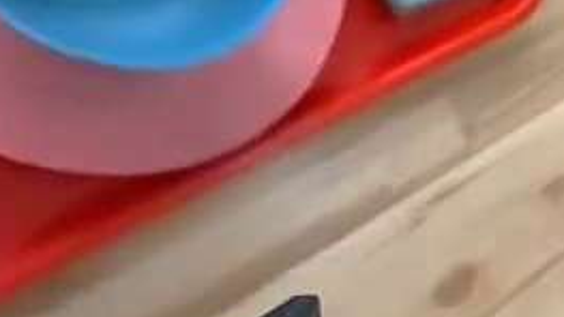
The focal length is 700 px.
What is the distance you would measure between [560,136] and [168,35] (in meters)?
0.276

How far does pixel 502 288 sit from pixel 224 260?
0.184 meters

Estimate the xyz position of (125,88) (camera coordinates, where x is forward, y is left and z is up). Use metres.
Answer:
(0.362, 0.072, 0.033)

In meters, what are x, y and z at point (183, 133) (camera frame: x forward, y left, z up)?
(0.362, 0.046, 0.011)

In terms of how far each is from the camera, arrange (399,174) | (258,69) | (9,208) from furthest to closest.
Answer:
(399,174) → (258,69) → (9,208)

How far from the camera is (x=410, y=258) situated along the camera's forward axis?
41.5 cm

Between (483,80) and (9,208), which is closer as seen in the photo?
(9,208)

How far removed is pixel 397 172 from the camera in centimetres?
42.1

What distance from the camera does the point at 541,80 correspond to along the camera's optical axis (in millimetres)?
469

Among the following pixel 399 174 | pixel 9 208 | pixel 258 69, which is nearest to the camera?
pixel 9 208

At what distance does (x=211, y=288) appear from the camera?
0.375 metres

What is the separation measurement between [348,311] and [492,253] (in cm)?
10.8

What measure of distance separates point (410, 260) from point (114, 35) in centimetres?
20.4

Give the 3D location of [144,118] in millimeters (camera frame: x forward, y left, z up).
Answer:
(360, 64, 18)

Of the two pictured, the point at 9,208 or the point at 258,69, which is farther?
the point at 258,69

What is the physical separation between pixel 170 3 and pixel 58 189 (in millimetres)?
104

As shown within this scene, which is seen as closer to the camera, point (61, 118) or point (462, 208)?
point (61, 118)

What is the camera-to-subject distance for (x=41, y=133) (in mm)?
345

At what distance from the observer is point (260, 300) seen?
1.255 feet

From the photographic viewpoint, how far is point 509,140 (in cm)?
45.2

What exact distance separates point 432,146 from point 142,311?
0.641 feet

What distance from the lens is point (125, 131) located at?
355 millimetres

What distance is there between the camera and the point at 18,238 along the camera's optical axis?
0.346 meters
